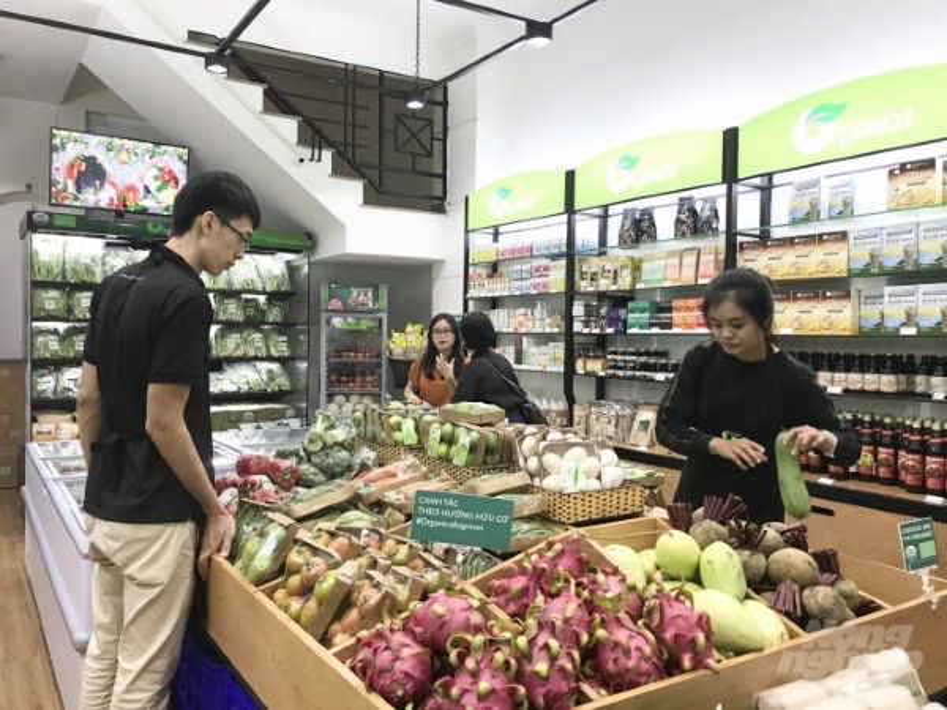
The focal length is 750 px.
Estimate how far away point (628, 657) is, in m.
1.337
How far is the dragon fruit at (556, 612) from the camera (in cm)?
136.0
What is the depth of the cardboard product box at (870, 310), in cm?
414.8
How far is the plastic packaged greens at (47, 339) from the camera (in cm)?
646.5
